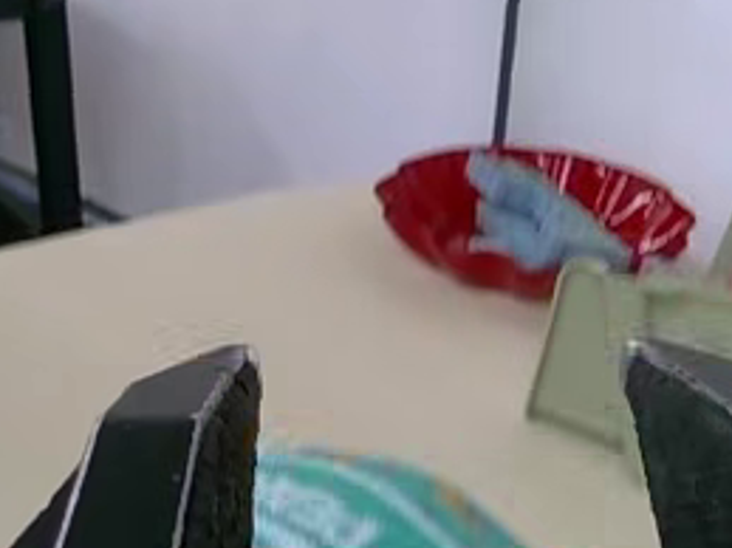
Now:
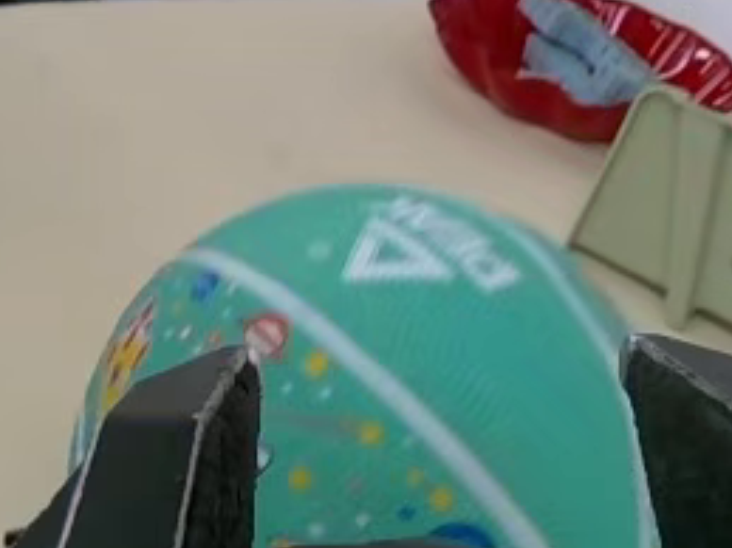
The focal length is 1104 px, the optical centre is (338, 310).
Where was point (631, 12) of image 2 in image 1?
[575, 163]
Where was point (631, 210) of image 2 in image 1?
[578, 377]
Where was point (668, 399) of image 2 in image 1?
on the gripper
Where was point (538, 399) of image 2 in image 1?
out of view
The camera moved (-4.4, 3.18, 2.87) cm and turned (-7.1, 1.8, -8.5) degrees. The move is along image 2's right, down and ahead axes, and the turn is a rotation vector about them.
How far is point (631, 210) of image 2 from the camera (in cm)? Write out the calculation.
In image 1: (578, 377)
Lens distortion: small
Corrected for the turn = (578, 377) rotated by (7.1, -1.8, 8.5) degrees = (539, 272)
Disparity in x = 539 - 631 = -92 px
Pixels from centre = 539 - 338 = 201 px
Depth = (focal length * move right - pixels from centre * move ahead) / disparity = (1104 * (-4.4) - 201 * 2.87) / (-92) = (-4857.6 - 576.87) / (-92) = -5434.47 / (-92) = 59.1 cm
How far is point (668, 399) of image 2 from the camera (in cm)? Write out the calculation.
In image 1: it moves with the camera, so can't triangulate
Depth by eye ~ 8.7 cm
